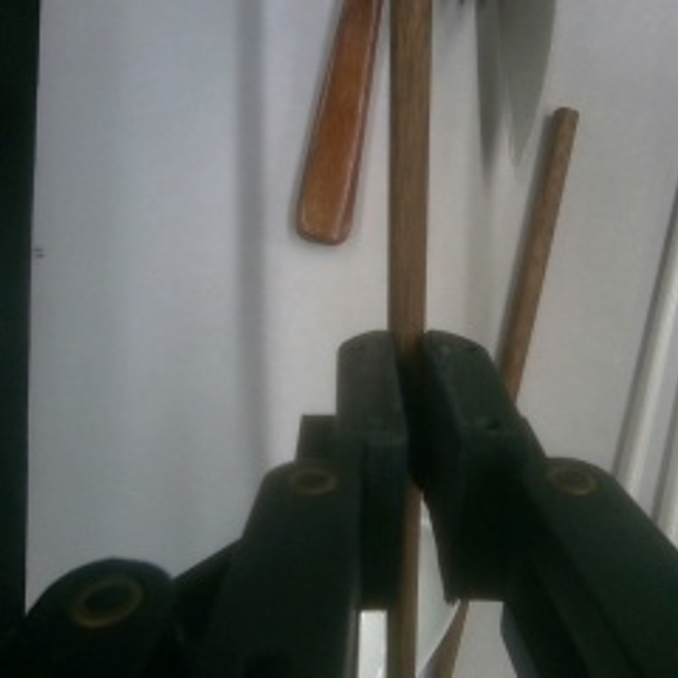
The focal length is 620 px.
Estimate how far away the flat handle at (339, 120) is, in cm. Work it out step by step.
True size ≈ 1.3 cm
Endpoints: (316, 117), (363, 124)
Size in the image = √((363 − 316)² + (124 − 117)²) = 48 px
Depth = focal length × true size ÷ size in the image = 620 × 1.3 ÷ 48 = 16.8 cm
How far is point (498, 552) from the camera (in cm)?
7.1
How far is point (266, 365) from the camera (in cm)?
17.4
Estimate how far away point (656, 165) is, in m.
0.195
